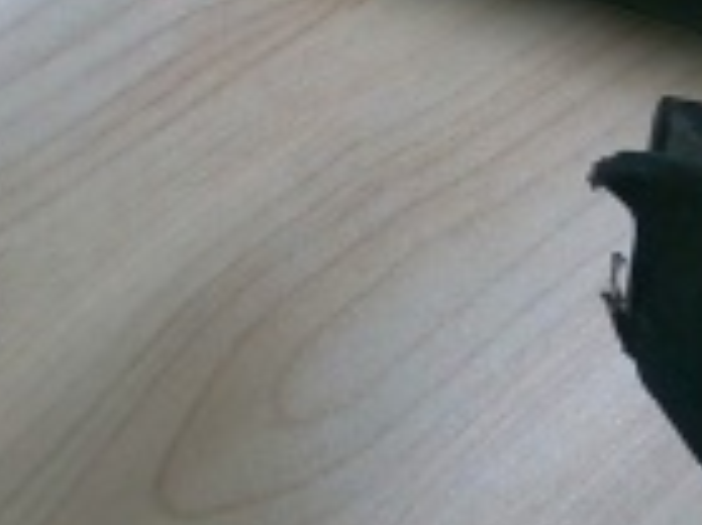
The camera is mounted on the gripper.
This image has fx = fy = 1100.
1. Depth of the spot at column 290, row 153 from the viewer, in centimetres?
~17.4 centimetres
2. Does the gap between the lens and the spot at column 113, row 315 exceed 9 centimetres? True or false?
True
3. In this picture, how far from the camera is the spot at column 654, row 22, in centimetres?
~19.2 centimetres
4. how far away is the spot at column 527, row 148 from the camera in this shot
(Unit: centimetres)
~18.3 centimetres
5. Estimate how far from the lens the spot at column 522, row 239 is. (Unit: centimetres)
~18.0 centimetres
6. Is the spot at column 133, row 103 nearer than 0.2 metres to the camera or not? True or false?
True
